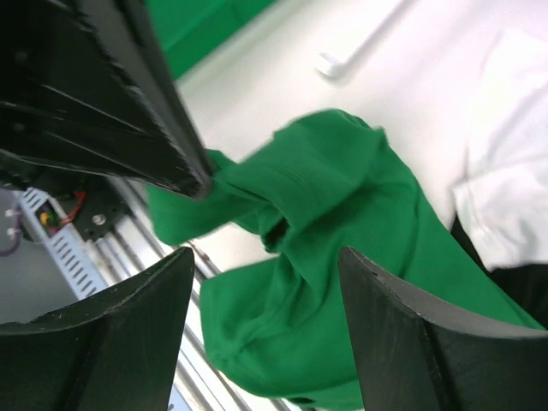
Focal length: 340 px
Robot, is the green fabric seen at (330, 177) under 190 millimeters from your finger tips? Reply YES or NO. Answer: YES
